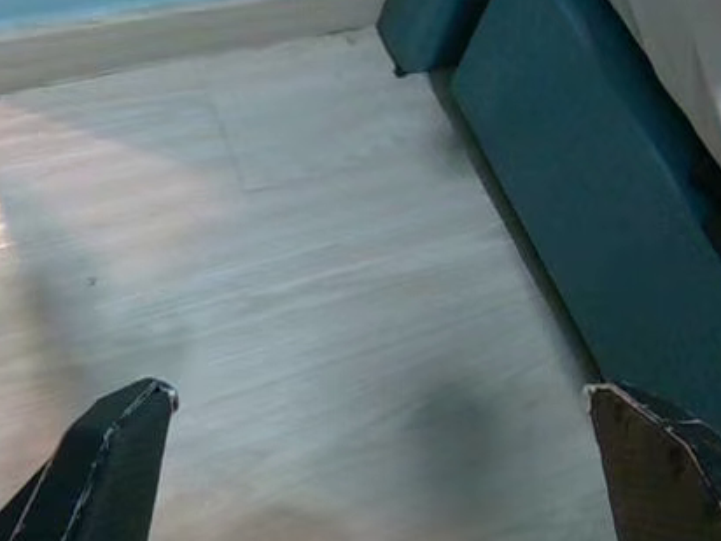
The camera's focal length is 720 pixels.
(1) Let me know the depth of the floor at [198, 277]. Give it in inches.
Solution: ~26.2 in
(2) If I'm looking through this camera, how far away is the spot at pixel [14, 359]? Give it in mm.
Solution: ~588 mm
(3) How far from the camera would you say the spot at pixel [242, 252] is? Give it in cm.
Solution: ~68.9 cm
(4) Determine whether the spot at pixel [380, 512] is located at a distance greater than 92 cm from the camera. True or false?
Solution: false
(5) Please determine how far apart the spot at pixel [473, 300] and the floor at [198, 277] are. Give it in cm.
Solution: ~27.7 cm
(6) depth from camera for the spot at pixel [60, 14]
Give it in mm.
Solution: ~680 mm
